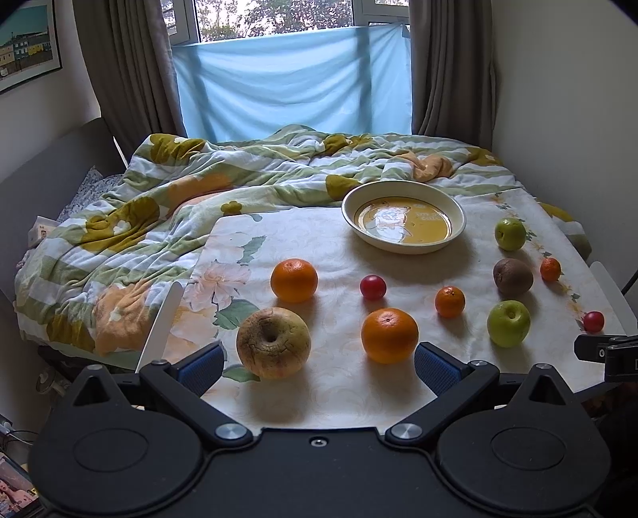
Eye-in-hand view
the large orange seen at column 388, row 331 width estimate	5.6 centimeters
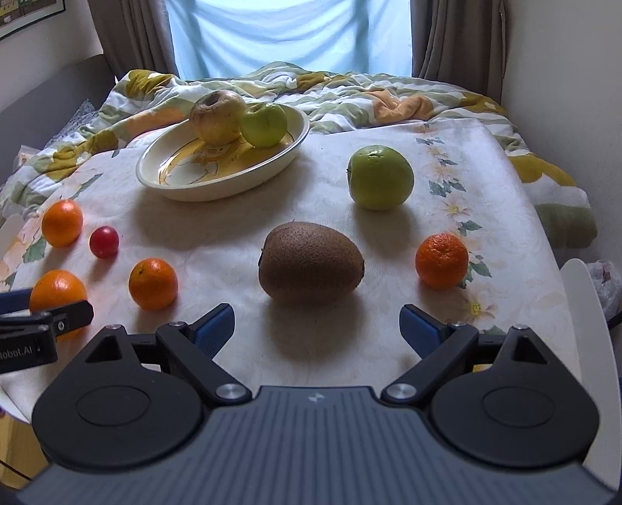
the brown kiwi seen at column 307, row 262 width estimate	6.3 centimeters
